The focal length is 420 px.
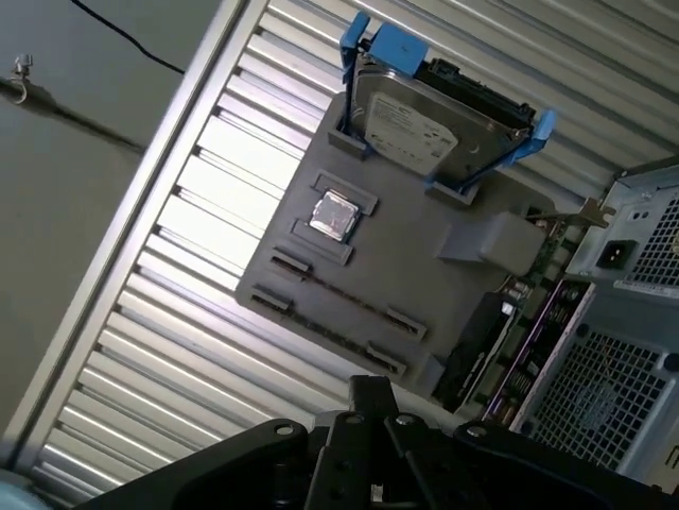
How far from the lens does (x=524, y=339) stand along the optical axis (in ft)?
1.220

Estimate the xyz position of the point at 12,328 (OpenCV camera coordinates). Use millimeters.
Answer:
(-940, 197, 1188)

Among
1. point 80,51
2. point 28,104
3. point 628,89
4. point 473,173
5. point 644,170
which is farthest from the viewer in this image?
point 80,51

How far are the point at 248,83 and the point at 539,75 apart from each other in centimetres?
25.6

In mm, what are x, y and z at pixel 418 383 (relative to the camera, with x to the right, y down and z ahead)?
(68, 107, 366)

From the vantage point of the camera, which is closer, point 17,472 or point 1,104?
point 17,472

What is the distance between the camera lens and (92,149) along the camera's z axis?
45.97 inches

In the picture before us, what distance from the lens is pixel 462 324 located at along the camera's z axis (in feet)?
1.195

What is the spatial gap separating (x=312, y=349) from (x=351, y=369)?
3.9cm

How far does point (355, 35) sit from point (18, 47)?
140.1cm

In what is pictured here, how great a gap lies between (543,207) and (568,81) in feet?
0.372

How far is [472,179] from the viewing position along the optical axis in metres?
0.301

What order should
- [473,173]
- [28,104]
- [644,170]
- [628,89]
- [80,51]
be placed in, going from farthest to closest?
[80,51] → [28,104] → [628,89] → [644,170] → [473,173]

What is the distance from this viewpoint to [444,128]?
0.245 meters

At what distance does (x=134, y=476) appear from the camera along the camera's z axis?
1.238 ft

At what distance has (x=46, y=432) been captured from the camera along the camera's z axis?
0.376m

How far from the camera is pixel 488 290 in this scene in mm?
362

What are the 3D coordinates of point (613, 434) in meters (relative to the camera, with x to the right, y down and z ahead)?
(0.155, 0.099, 0.235)

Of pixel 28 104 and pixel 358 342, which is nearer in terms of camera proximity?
pixel 358 342

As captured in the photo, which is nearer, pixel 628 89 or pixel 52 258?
pixel 628 89

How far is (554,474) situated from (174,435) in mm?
368

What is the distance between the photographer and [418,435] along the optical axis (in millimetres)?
102

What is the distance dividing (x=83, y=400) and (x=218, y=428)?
12.5 cm
